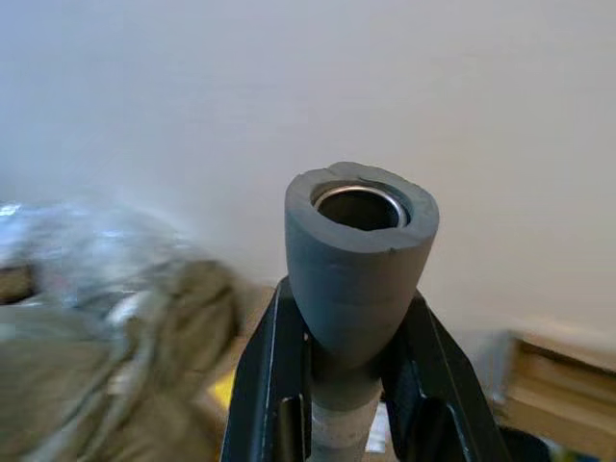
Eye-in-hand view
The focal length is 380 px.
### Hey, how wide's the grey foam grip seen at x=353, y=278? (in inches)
~0.9 inches

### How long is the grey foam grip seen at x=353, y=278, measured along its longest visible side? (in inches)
~1.4 inches

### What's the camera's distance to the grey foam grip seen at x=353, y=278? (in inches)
~2.4 inches

